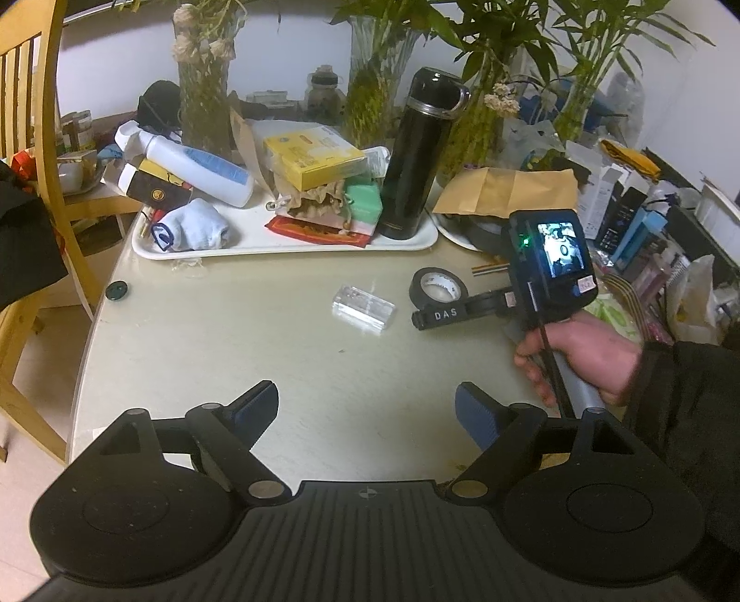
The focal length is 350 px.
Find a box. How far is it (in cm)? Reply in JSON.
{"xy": [365, 307], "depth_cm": 37.8}
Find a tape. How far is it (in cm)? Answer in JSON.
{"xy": [416, 291], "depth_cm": 39.6}
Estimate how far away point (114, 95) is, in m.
0.661
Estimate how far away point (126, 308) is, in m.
0.316
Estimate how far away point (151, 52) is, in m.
0.625
